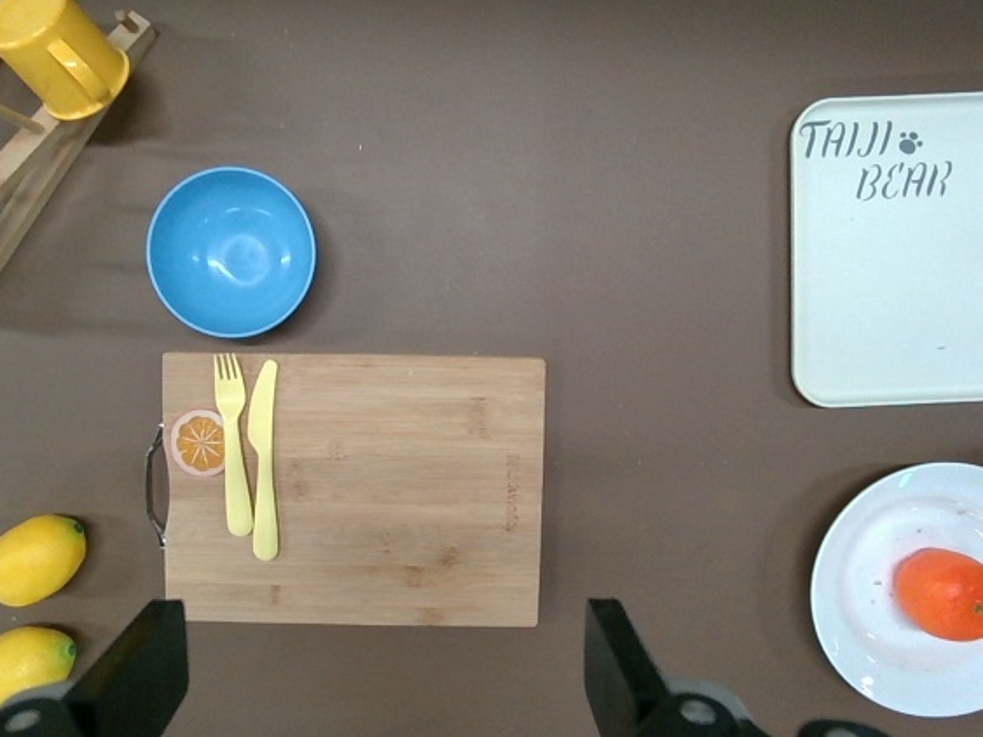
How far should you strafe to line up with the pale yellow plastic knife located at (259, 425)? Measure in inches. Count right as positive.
-5.4
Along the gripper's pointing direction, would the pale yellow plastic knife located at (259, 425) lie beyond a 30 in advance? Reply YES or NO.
NO
